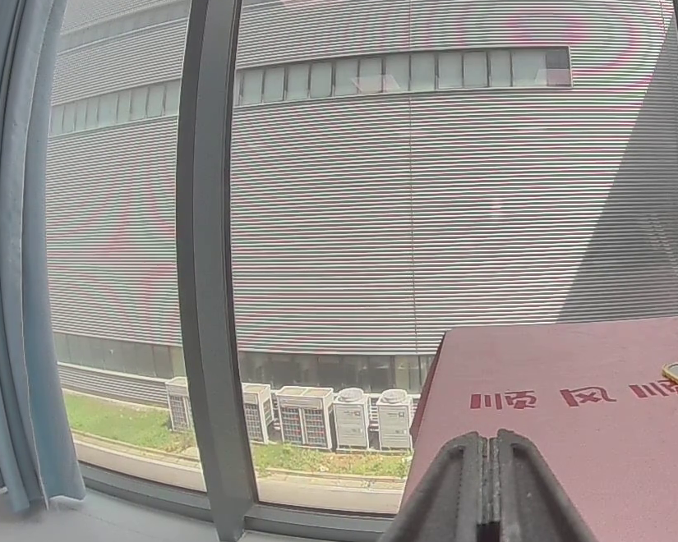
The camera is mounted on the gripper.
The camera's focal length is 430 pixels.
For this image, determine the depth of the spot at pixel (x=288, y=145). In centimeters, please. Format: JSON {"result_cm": 24.2}
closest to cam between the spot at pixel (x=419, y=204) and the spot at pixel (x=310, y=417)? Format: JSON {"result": "spot at pixel (x=419, y=204)"}
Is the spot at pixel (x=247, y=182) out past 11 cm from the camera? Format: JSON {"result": true}
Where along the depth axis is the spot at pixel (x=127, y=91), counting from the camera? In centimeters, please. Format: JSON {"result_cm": 26.8}
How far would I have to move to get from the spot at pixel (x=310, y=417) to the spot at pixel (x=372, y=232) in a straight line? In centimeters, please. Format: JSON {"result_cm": 11.6}
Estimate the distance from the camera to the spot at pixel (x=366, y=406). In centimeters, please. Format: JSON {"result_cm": 24.7}
